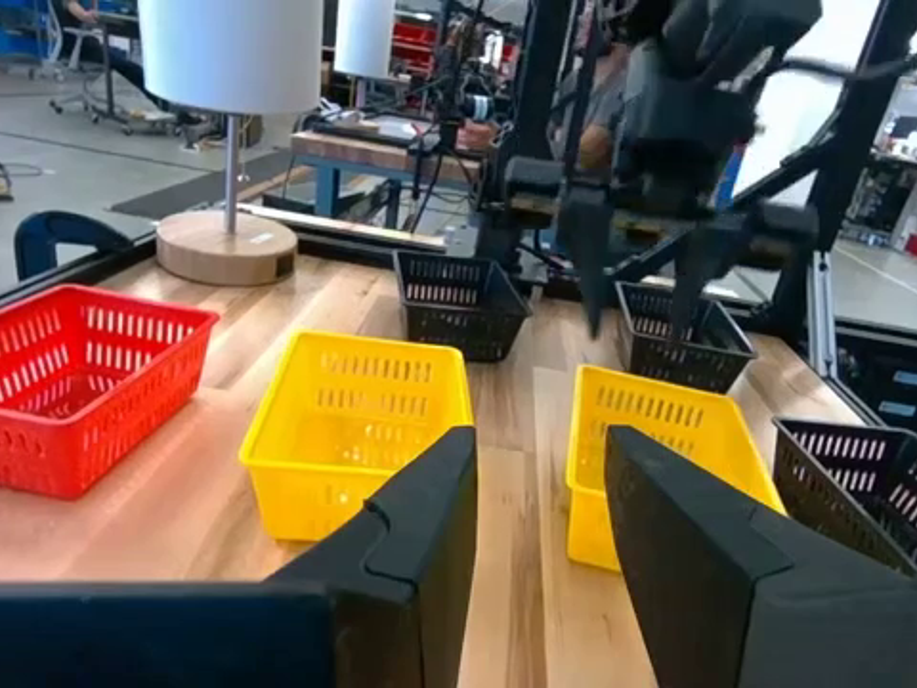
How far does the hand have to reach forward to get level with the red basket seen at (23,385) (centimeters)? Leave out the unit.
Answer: 24.8
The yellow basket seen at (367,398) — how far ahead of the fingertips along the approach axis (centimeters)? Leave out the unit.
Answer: 28.6
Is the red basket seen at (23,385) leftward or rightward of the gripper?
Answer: left
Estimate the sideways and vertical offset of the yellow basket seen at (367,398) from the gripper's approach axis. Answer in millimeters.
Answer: left 96 / down 118
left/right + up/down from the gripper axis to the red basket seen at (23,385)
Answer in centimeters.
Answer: left 29.9 / down 9.2
